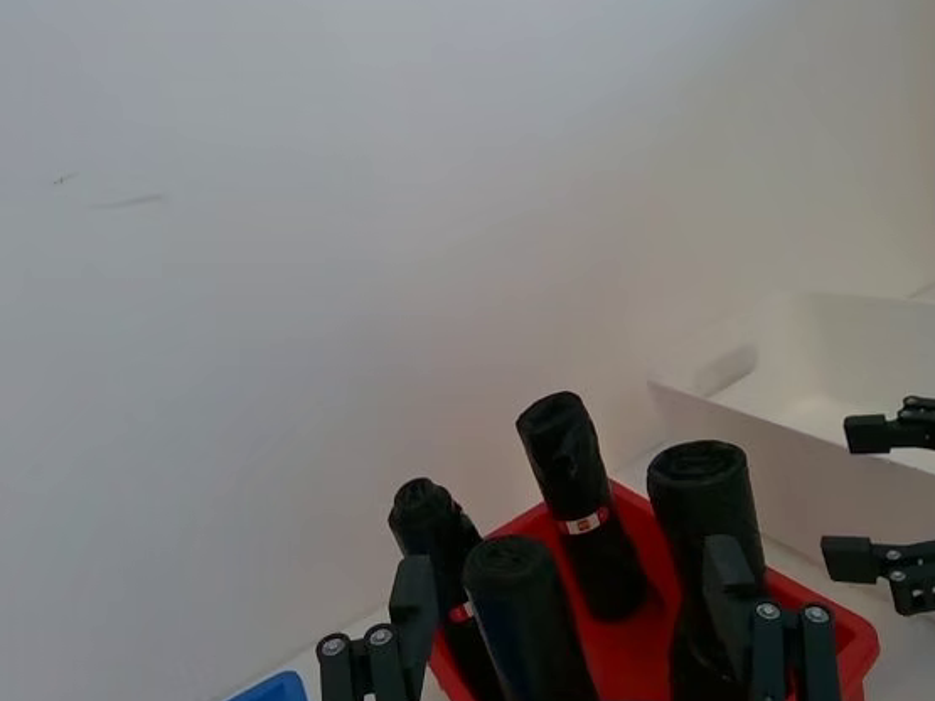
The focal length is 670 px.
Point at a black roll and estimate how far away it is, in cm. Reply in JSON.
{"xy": [514, 587], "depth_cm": 27.0}
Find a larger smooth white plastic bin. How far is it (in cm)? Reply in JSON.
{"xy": [769, 383], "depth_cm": 61.6}
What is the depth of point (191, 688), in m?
0.476
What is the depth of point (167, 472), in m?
0.447
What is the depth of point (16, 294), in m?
0.392
